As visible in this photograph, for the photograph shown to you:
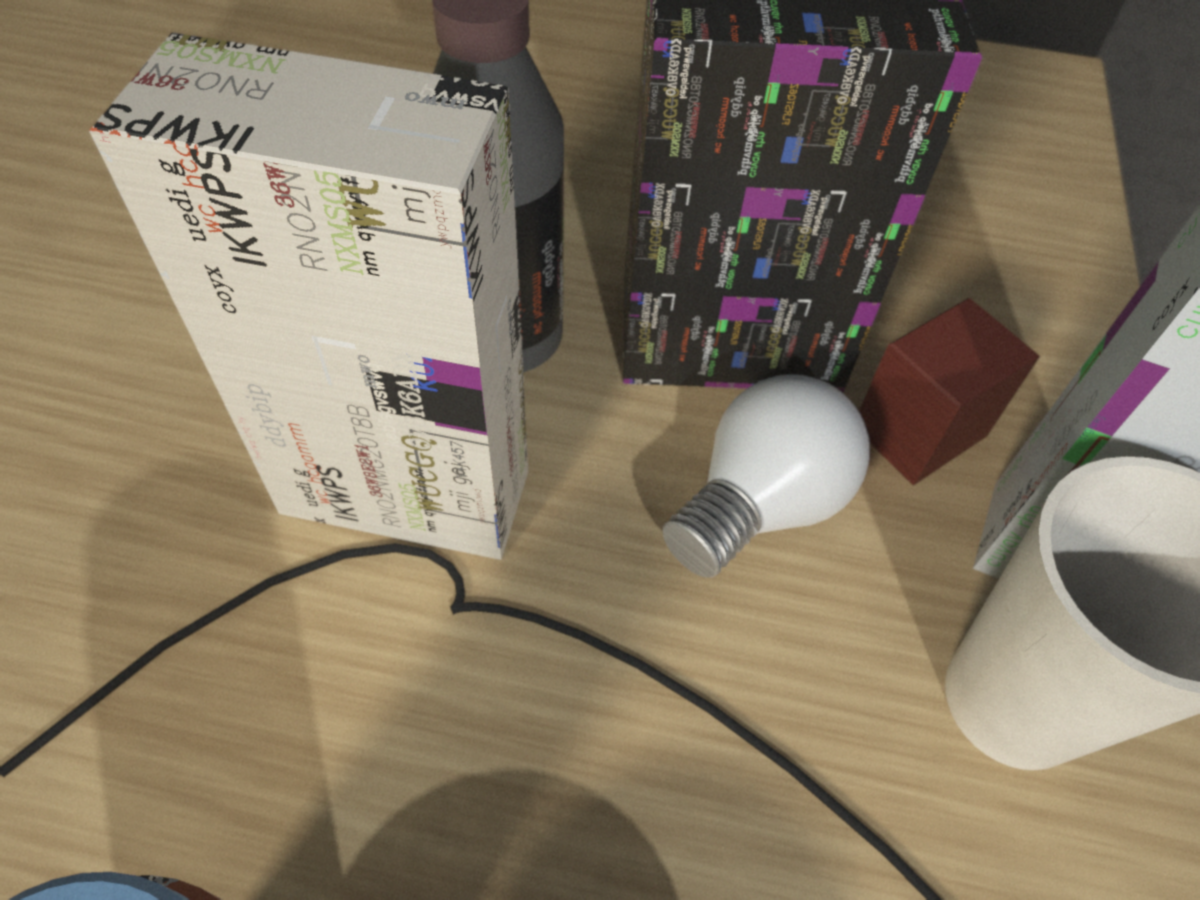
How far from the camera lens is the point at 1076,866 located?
0.295 meters

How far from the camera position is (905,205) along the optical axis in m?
0.314

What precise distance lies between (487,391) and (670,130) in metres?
0.103

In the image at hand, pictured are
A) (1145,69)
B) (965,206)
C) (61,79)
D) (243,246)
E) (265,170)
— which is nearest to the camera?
(265,170)

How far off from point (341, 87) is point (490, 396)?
93 mm

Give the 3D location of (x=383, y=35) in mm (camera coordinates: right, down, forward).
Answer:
(-126, -241, 538)

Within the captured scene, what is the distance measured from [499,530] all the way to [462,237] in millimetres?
141

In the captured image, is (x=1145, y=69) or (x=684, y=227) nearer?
(x=684, y=227)

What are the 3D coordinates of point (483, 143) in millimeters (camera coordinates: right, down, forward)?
(-27, -71, 215)

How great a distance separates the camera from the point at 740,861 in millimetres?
292

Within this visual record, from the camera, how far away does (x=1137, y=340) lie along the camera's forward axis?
0.859ft

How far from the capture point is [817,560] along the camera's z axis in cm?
35.4

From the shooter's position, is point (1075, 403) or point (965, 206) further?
point (965, 206)

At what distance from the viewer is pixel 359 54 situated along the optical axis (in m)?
0.526

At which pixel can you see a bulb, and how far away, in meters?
(771, 470), 0.320 meters

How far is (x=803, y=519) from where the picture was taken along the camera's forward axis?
0.332 meters

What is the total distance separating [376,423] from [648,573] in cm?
12.0

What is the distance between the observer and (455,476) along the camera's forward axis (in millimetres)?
305
